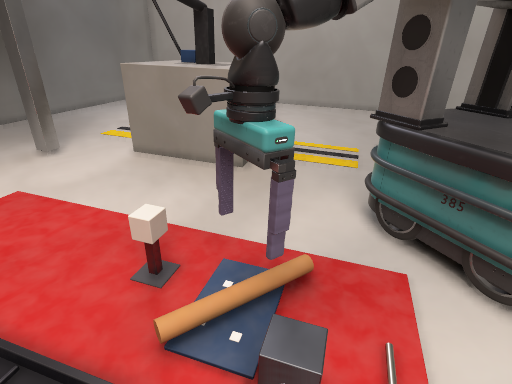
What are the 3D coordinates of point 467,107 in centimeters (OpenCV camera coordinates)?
(61.4, -24.5, 86.8)

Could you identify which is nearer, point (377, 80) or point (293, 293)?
point (293, 293)

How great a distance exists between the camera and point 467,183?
0.56 metres

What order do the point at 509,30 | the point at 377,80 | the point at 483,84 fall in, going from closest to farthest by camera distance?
the point at 509,30, the point at 483,84, the point at 377,80

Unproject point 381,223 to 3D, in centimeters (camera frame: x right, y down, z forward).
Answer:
(32.3, 8.1, 76.8)

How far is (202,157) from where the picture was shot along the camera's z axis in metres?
1.19

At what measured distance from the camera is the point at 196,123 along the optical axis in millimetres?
1137

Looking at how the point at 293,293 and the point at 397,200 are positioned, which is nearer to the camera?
the point at 293,293

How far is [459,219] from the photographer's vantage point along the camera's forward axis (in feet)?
1.93

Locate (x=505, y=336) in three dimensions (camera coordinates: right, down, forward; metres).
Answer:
(0.414, 0.240, 0.495)

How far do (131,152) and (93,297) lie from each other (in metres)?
0.86

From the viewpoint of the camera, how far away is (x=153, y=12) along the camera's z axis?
2539mm

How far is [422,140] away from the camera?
61.4 cm

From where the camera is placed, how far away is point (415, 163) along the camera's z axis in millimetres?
651

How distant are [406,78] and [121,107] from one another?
2019mm

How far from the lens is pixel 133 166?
1.13 meters

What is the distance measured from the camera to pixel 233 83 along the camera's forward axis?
34.9 cm

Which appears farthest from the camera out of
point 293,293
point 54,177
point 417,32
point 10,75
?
point 10,75

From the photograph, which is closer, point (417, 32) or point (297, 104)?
point (417, 32)

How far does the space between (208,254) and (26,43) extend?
1078 millimetres

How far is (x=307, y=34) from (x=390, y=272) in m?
2.12

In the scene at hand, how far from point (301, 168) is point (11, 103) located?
1652mm

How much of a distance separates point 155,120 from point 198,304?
91.1 centimetres
